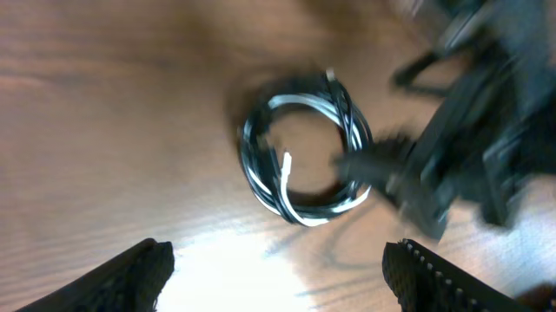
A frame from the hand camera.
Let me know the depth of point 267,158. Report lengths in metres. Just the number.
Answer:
0.256
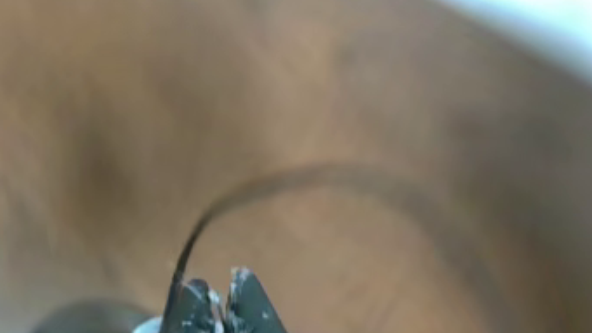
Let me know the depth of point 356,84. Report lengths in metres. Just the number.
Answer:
0.464
